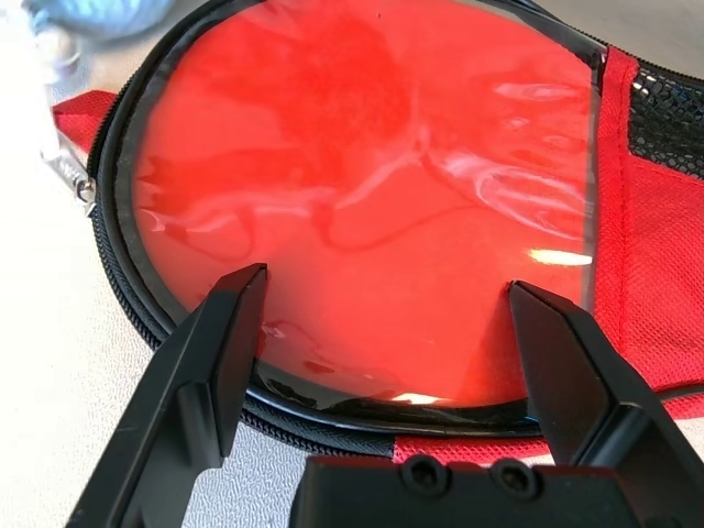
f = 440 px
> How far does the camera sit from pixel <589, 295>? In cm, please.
13.6
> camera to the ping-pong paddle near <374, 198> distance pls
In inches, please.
5.7
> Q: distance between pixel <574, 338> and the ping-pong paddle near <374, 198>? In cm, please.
7.6
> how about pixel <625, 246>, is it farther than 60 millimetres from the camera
yes
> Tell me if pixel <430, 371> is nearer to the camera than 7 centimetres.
no
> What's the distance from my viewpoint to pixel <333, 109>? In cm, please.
15.7
